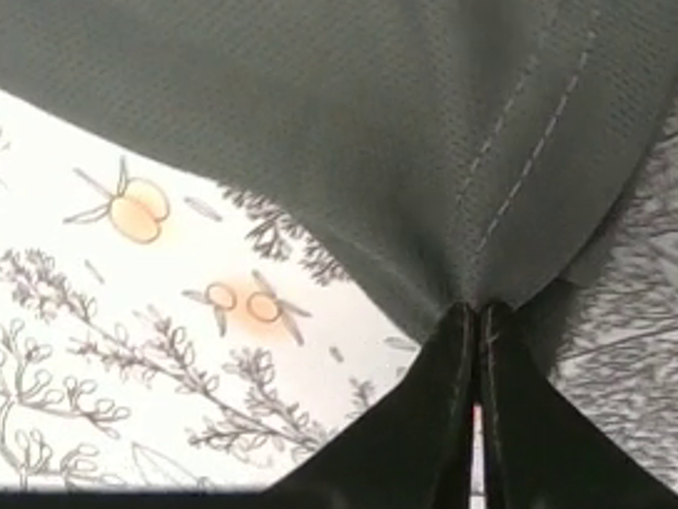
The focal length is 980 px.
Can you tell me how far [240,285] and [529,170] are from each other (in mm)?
68

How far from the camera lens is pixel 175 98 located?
17.7cm

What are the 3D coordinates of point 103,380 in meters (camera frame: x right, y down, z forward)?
(-0.050, 0.027, 0.225)

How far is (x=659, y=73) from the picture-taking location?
0.143 m

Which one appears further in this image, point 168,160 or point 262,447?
point 262,447

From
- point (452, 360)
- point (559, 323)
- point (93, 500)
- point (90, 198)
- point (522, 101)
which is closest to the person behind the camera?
point (93, 500)

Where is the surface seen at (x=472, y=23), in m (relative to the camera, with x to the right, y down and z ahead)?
(0.021, -0.036, 0.150)

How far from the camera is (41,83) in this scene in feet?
0.606

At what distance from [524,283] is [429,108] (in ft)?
0.107

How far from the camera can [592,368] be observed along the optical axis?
178 millimetres

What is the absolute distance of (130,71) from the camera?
6.96 inches

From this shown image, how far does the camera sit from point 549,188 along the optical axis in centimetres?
15.6

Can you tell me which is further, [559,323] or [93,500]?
[559,323]

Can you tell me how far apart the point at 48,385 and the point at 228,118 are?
0.294ft

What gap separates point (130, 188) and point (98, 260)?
0.021m

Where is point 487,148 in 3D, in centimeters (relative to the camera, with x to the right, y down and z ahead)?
(2.4, -1.7, 15.8)

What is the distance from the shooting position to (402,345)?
0.190m

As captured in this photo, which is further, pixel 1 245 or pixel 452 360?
pixel 1 245

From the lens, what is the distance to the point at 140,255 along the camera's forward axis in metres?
0.202

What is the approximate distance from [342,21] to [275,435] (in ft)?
0.315

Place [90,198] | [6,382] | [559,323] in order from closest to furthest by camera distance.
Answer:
[559,323]
[90,198]
[6,382]

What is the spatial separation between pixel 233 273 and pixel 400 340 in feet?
0.115

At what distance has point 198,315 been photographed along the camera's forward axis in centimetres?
20.5
